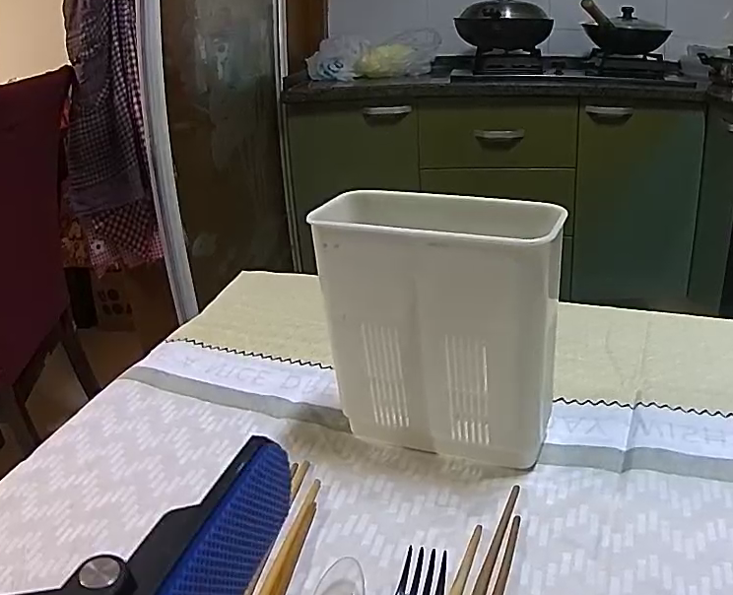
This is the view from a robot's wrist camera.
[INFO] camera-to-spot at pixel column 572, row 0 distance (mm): 1941
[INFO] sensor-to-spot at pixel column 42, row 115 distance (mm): 1163
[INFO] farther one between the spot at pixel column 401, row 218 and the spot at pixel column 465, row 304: spot at pixel column 401, row 218
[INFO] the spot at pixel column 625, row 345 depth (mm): 479
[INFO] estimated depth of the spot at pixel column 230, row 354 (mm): 542
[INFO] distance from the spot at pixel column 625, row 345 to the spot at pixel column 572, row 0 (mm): 1915
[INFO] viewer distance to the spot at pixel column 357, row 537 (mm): 334
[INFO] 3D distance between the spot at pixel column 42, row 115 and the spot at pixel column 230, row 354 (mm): 972
